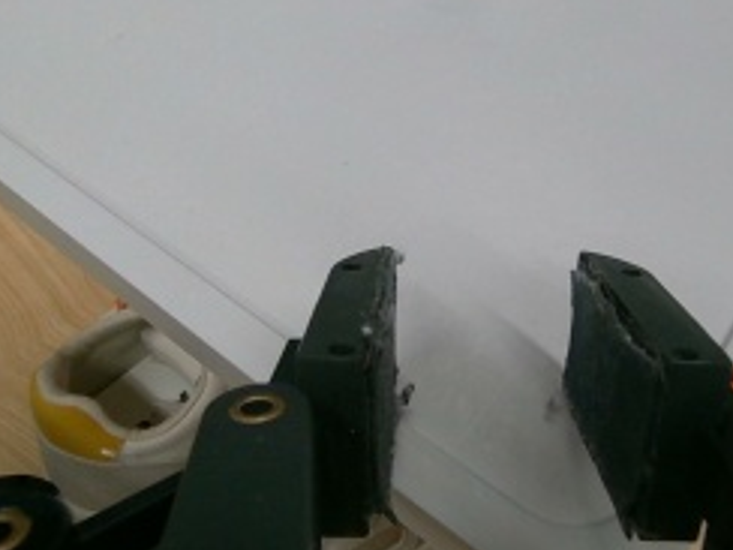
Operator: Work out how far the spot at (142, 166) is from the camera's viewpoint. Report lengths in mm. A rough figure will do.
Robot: Around 150 millimetres.
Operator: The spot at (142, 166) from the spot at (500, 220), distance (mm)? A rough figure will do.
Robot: ~79 millimetres
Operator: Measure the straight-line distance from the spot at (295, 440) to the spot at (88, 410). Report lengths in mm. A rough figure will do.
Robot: Close to 194 millimetres.
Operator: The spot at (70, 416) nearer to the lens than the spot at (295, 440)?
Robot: nope
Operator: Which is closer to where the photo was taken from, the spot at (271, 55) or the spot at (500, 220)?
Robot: The spot at (500, 220).
